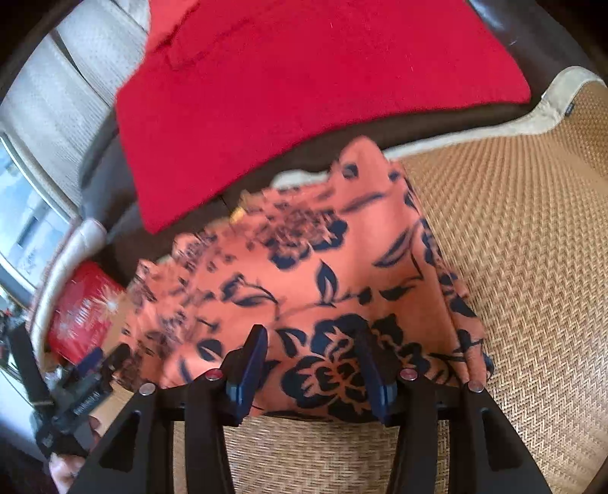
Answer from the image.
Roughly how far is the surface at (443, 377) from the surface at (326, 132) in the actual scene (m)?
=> 0.357 m
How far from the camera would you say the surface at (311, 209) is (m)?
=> 0.211 m
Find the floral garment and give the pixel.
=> (304, 284)
